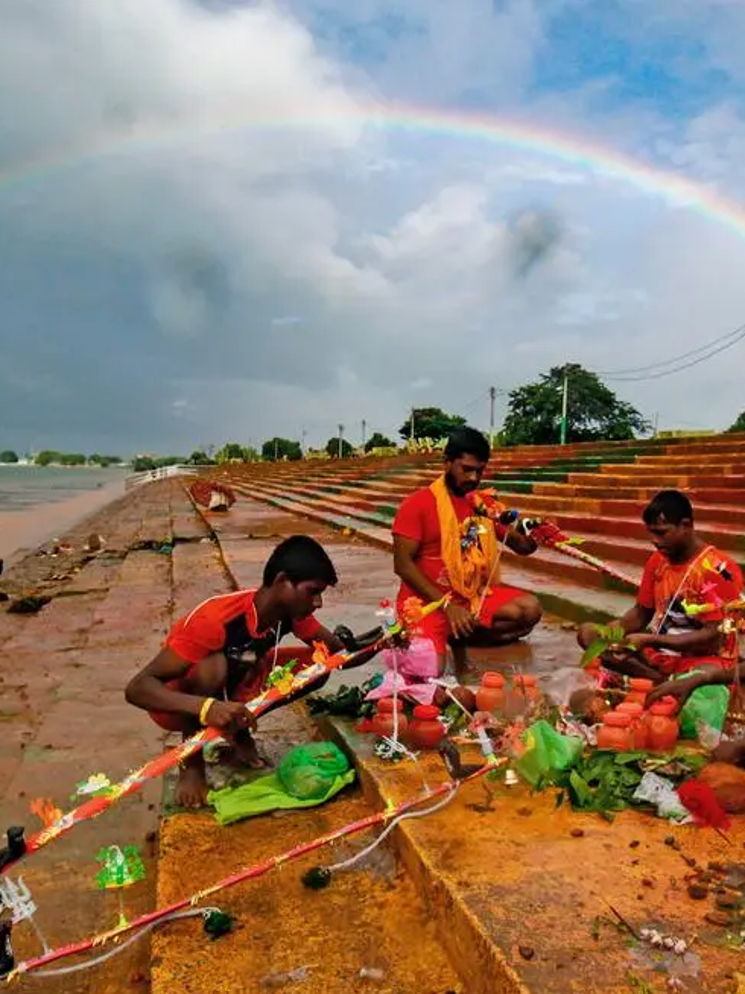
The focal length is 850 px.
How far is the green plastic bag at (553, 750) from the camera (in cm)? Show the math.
Endpoints: (559, 728), (531, 787)
Physical span: about 23.4 cm
Span in pixels = sqrt((559 - 531)^2 + (787 - 728)^2) = 65 px
Depth = focal length * physical span / span in pixels = 850 * 23.4 / 65 = 306.0 cm
